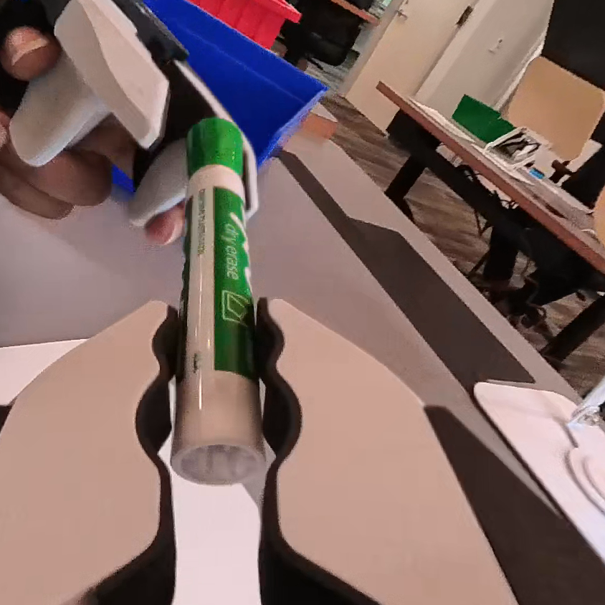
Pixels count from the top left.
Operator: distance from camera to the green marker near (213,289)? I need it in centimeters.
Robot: 13.1 centimeters.
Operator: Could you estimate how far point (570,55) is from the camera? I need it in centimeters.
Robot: 204.7 centimeters.
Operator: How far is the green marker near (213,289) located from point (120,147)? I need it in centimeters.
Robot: 14.4 centimeters.
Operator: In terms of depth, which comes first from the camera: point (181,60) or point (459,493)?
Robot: Point (459,493).
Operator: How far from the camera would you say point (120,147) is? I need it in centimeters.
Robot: 24.6 centimeters.
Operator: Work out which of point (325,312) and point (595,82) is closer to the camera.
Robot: Point (325,312).
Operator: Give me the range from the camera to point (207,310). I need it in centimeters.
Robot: 12.6 centimeters.
